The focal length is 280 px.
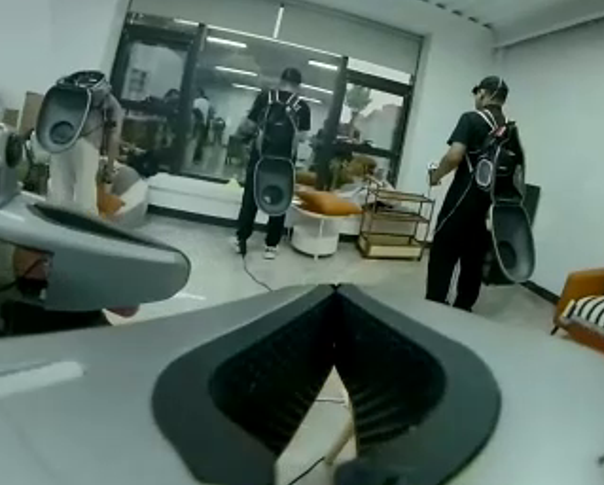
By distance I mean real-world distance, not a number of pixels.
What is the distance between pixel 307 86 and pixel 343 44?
2.036 feet

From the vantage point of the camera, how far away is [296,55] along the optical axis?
2556 mm

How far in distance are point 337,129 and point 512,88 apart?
2046mm

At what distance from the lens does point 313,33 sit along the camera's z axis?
2444 mm

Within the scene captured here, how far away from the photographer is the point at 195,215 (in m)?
2.923

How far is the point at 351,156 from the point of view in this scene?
3092 mm

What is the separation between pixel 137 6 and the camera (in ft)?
7.189

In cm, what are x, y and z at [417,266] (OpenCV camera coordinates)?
(110.6, 26.7, 271.6)

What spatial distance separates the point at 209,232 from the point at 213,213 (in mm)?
248

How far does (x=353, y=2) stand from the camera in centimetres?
213.7

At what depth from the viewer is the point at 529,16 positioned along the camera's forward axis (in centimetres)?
171.5

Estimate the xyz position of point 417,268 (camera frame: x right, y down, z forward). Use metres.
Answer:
(1.097, 0.284, 2.696)

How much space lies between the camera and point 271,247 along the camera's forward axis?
2471 millimetres

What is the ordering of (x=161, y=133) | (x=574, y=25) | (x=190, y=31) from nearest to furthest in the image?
(x=574, y=25) → (x=190, y=31) → (x=161, y=133)

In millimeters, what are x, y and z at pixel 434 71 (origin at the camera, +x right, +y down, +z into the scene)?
(1438, -1784, 2471)

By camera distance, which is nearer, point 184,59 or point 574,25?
point 574,25

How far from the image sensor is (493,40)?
2.308 metres

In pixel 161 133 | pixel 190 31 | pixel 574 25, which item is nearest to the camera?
pixel 574 25

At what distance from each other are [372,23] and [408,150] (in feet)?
4.946

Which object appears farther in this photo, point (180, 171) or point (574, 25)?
point (180, 171)

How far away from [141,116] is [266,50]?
1571 mm

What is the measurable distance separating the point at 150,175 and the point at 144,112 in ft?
2.322
